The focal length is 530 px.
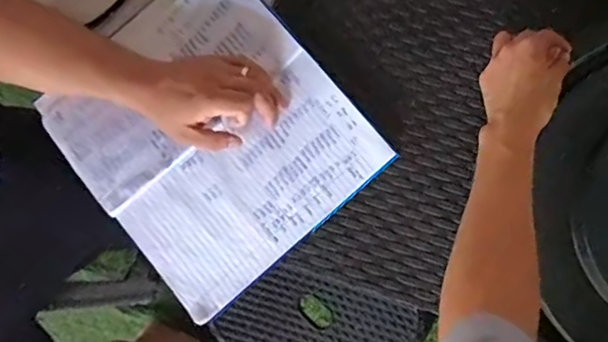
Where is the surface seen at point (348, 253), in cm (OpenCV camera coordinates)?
(5.2, 9.2, 60.4)

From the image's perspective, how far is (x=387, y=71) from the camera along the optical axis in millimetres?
610

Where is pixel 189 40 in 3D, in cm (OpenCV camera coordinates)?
(-12.8, -15.1, 64.0)

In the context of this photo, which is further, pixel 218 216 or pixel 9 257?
pixel 9 257

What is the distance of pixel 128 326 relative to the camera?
1.371 meters

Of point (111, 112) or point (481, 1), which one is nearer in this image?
point (481, 1)

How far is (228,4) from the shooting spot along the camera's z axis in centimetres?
62.4

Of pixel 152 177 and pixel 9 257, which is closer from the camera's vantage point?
pixel 152 177

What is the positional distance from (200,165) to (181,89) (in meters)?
0.094

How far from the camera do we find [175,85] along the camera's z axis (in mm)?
576

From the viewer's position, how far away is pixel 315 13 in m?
0.632

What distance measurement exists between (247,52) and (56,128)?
0.765ft

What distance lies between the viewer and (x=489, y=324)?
1.084 feet

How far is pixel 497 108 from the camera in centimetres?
48.0

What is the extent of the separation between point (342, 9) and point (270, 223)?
0.262 meters

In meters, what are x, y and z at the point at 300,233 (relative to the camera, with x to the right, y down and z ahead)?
(-0.001, 0.067, 0.599)

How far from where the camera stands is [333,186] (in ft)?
1.949

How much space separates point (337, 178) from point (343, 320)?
346mm

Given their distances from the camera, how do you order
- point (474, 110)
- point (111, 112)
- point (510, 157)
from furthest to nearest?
point (111, 112) → point (474, 110) → point (510, 157)

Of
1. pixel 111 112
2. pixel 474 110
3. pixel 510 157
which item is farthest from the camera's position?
pixel 111 112

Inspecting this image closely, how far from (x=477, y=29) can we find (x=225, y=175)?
0.332 m

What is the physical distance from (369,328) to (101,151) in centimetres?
46.5

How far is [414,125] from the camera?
0.600 m
